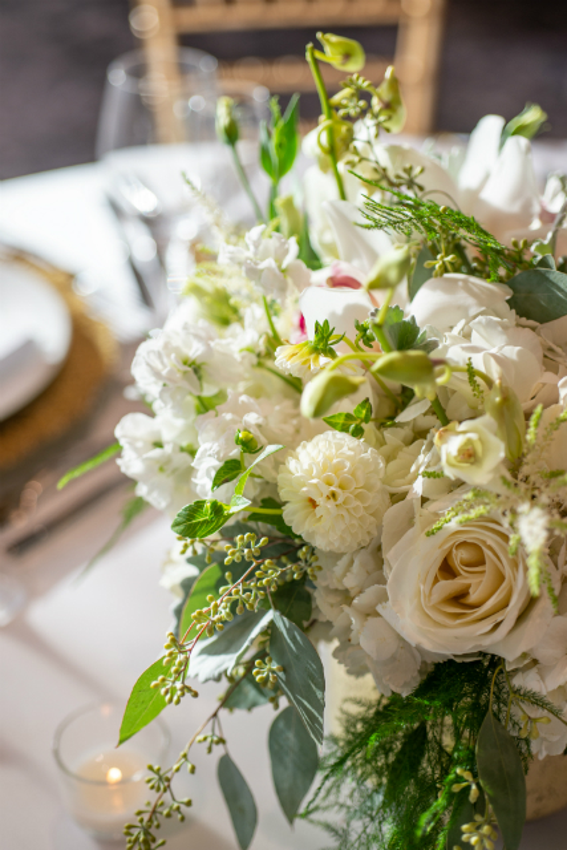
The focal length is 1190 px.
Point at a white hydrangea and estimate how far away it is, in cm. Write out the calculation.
Position in the image: (364, 620)
Endpoints: (335, 557), (397, 692)
Span in the image = sqrt((397 - 335)**2 + (692 - 557)**2) = 149 px
Actual span ~ 6.6 cm
Distance = focal length * actual span / span in the image = 1190 * 6.6 / 149 = 52.7 cm
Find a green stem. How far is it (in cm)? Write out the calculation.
Position in the image: (325, 114)
Endpoints: (310, 44), (344, 199)
Span in the image = sqrt((344 - 310)**2 + (199 - 44)**2) = 159 px
Actual span ~ 7.7 cm
Distance = focal length * actual span / span in the image = 1190 * 7.7 / 159 = 57.6 cm
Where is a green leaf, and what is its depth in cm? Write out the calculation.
Position in the image: (299, 674)
Endpoints: (278, 611), (322, 743)
Span in the image = sqrt((322 - 278)**2 + (743 - 611)**2) = 139 px
Actual span ~ 6.2 cm
Distance = focal length * actual span / span in the image = 1190 * 6.2 / 139 = 53.1 cm
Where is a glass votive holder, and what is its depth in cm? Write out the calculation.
Position in the image: (105, 768)
Endpoints: (104, 838), (106, 703)
Span in the image = sqrt((106 - 104)**2 + (838 - 703)**2) = 135 px
Actual span ~ 7.3 cm
Distance = focal length * actual span / span in the image = 1190 * 7.3 / 135 = 64.3 cm
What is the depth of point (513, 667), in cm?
50.6
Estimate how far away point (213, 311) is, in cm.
63.4
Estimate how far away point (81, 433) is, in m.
0.86
